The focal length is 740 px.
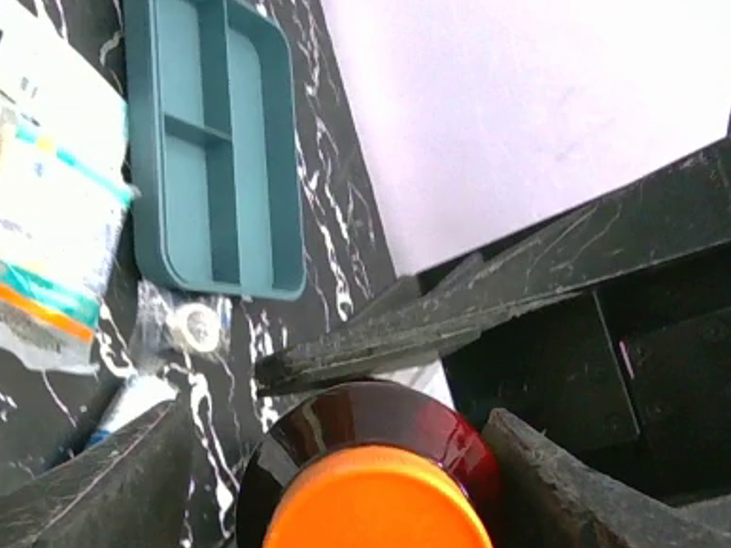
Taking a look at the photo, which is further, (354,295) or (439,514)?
(354,295)

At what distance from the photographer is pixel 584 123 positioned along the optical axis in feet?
2.326

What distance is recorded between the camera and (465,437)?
112 mm

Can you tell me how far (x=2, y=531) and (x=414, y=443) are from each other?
0.055 meters

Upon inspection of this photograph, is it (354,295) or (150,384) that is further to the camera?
(354,295)

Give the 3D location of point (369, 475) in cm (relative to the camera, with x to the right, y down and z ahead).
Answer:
(0.0, 2.4, 8.7)

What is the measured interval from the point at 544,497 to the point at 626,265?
81 mm

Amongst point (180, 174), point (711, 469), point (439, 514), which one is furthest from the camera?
point (180, 174)

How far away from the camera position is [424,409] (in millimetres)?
114

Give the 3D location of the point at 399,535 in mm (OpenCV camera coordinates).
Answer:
(4, 31, 85)

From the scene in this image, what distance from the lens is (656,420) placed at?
6.77 inches

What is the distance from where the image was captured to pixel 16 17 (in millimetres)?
393

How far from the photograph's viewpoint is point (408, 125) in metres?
0.770

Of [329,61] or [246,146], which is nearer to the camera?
[246,146]

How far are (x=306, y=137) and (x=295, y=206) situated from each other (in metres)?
0.103

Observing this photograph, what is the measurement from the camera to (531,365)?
19.1 cm

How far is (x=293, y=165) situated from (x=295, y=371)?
445mm

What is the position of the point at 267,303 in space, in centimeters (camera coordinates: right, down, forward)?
(-7.5, 2.3, 56.6)

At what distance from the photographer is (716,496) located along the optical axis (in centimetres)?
15.5

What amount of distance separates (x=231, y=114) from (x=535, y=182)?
0.345 m

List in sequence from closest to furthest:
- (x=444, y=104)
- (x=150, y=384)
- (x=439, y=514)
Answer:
(x=439, y=514)
(x=150, y=384)
(x=444, y=104)

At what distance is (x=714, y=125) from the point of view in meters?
0.669

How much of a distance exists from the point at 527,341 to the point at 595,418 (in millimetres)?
26
